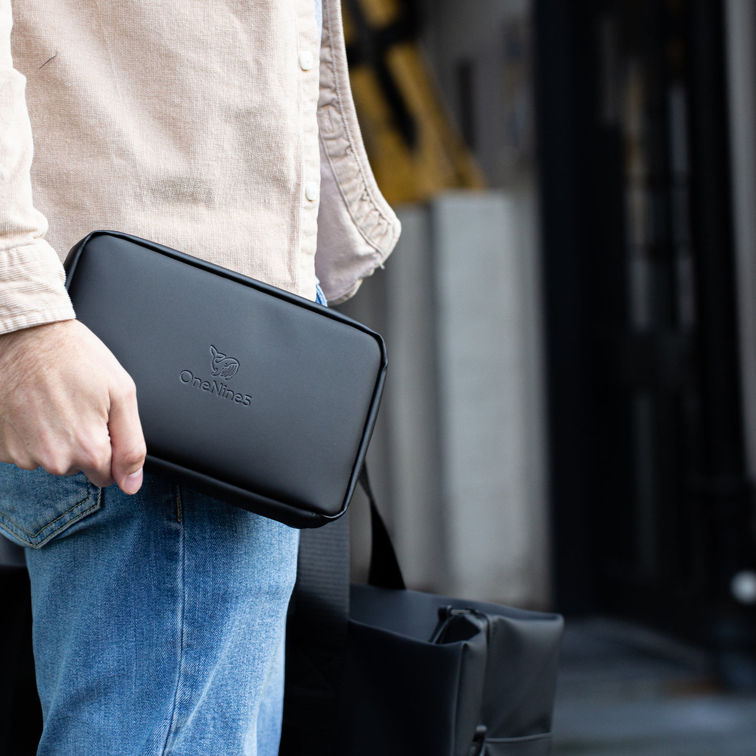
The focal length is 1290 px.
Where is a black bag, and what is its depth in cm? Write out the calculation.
Location: (235, 376)
Endpoints: (76, 245), (355, 478)
Size in the image = sqrt((355 - 76)^2 + (478 - 245)^2) = 363 px
True size ≈ 22.7 cm
Depth = focal length * true size / size in the image = 1290 * 22.7 / 363 = 80.7 cm
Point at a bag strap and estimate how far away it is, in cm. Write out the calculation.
Location: (381, 546)
Endpoints: (363, 466), (391, 588)
Size in the image = sqrt((391 - 363)^2 + (588 - 466)^2) = 125 px
True size ≈ 10.8 cm
Depth = focal length * true size / size in the image = 1290 * 10.8 / 125 = 111.5 cm
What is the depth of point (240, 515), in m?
0.81
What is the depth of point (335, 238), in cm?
97.0
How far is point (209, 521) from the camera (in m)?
0.81
